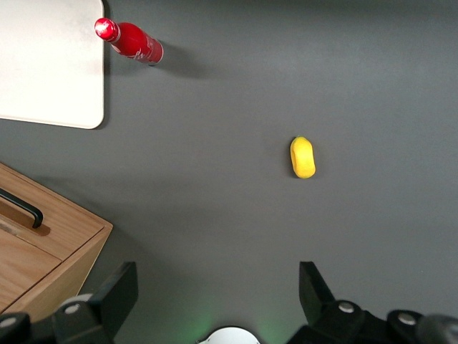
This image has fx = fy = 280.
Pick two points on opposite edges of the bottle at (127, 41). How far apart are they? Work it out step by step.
Actual size ≈ 5.4 cm
Opposite edges: (119, 54), (137, 26)
Size in the image = √((137 - 119)² + (54 - 26)²) = 33 px
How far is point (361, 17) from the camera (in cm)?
51.6
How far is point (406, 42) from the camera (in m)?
0.525
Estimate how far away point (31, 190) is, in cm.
57.9
